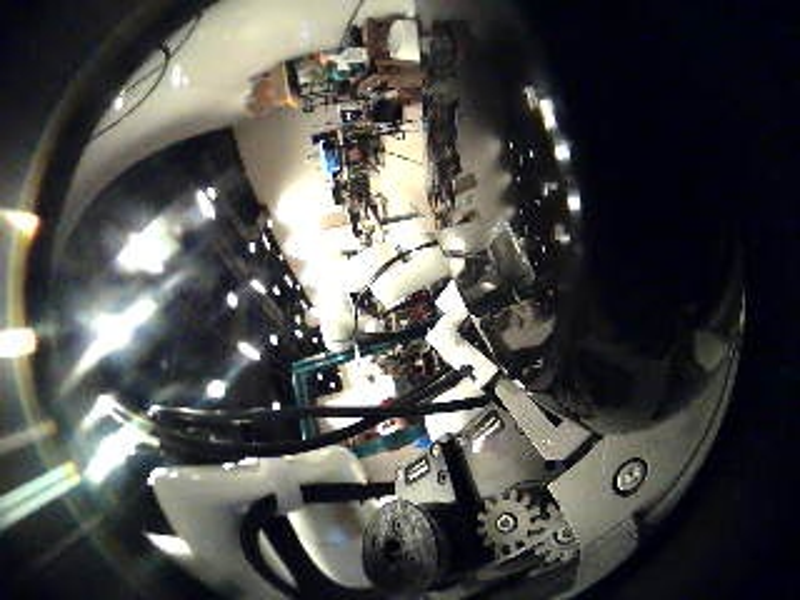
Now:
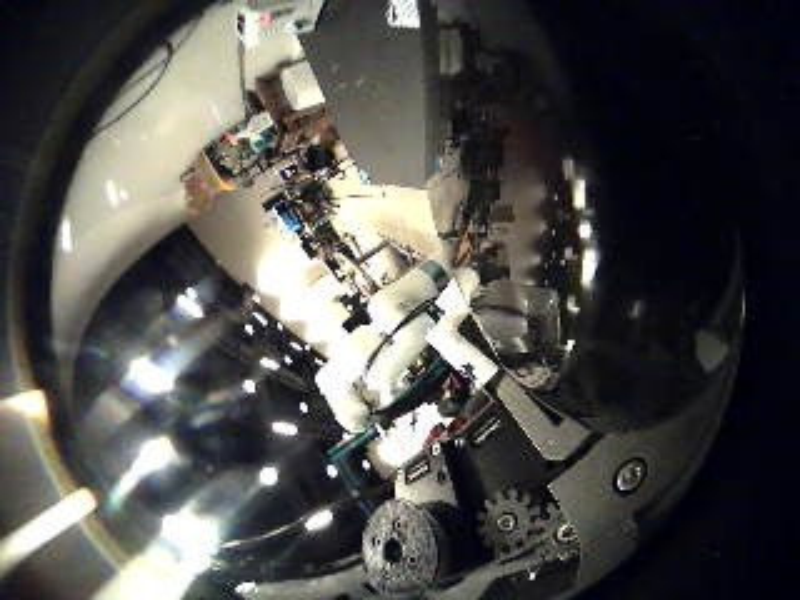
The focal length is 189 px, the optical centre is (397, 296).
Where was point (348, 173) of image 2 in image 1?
[407, 136]
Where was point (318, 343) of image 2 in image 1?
[309, 287]
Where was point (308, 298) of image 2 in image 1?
[318, 241]
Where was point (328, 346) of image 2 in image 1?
[316, 294]
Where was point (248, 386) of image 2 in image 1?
[231, 299]
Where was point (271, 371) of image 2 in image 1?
[257, 294]
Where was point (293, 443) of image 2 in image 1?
[251, 369]
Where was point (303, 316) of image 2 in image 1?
[306, 256]
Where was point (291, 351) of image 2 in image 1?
[282, 284]
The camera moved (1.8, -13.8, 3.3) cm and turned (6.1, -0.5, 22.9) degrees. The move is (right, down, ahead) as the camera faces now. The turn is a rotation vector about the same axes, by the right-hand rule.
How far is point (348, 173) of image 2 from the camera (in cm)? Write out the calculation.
Same point in image 1: (407, 136)
Lens distortion: too large to triangulate
Depth by eye ≈ 238.7 cm
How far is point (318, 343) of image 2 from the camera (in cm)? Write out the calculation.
Same point in image 1: (309, 287)
Lens distortion: small
With the camera's turn undone = (309, 287) rotated by (-6.1, 0.5, -22.9) degrees = (317, 341)
Parallax in y = 341 - 343 = -2 px, too small to triangulate
Depth by eye ≈ 664.3 cm
